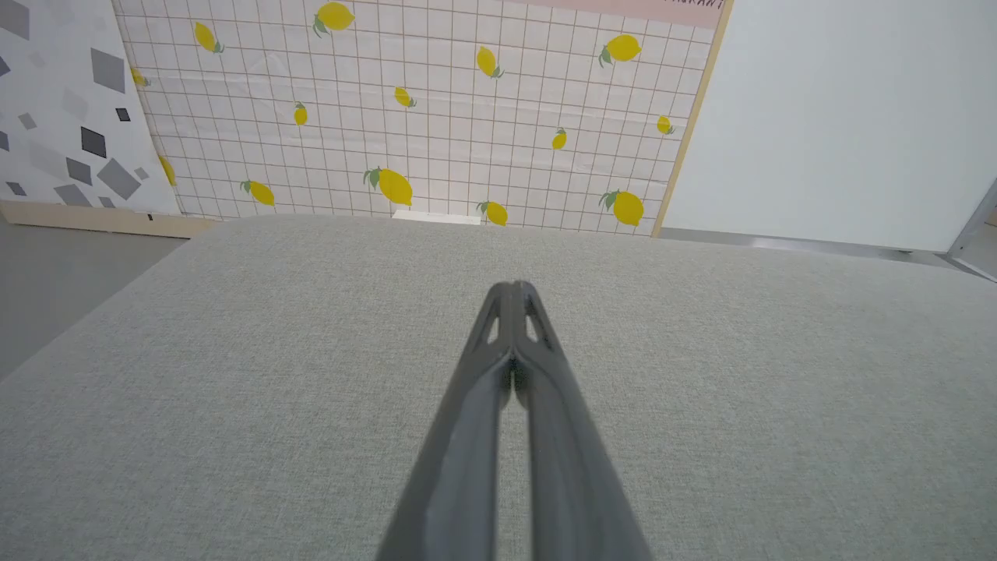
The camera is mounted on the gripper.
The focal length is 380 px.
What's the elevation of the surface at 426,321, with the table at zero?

around 0.0 in

